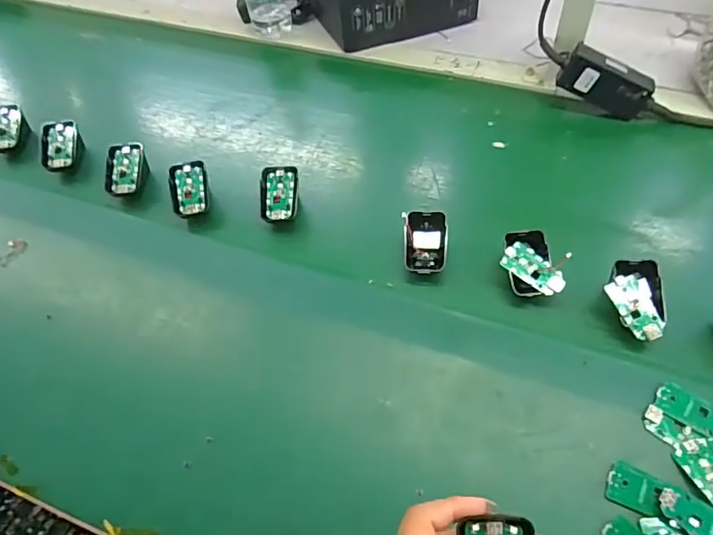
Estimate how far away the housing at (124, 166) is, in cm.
61.6
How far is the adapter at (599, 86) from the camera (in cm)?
64.2
